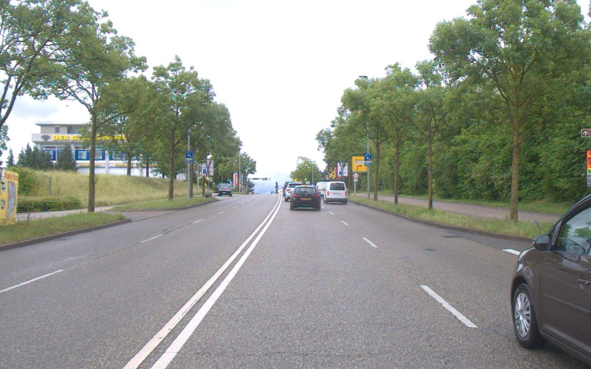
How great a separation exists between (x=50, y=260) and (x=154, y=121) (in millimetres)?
33431

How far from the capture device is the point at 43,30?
60.2 feet

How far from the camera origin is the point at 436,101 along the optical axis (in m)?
27.5

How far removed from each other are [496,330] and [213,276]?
515 cm

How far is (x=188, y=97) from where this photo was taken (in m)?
45.6

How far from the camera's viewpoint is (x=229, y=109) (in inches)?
1872

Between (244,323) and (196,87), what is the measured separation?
42068 millimetres

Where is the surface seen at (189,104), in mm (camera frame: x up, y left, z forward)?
(5979, 8298, 49624)

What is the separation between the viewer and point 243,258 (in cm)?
1311

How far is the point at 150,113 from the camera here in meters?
45.5

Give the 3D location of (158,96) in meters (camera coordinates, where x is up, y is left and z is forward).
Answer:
(6.11, 9.91, 46.26)

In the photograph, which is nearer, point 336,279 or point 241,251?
point 336,279

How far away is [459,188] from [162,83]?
24.9m

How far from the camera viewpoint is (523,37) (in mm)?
17710

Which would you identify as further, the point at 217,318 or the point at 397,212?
the point at 397,212

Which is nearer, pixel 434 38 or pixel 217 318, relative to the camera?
pixel 217 318

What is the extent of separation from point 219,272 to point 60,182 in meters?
40.6

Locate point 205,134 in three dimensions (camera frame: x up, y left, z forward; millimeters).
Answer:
(4149, 7884, 55471)

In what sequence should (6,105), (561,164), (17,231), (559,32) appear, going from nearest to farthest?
1. (559,32)
2. (17,231)
3. (6,105)
4. (561,164)

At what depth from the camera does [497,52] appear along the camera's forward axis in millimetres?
20059

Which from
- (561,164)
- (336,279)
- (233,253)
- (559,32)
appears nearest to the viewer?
(336,279)

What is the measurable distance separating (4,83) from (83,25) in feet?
12.6

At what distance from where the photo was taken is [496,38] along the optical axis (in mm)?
18051
